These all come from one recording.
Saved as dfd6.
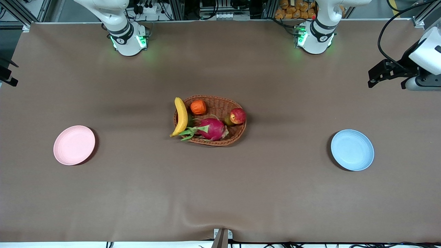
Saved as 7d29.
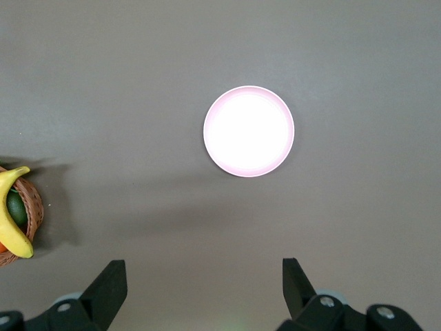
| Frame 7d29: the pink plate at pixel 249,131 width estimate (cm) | 19.5 |
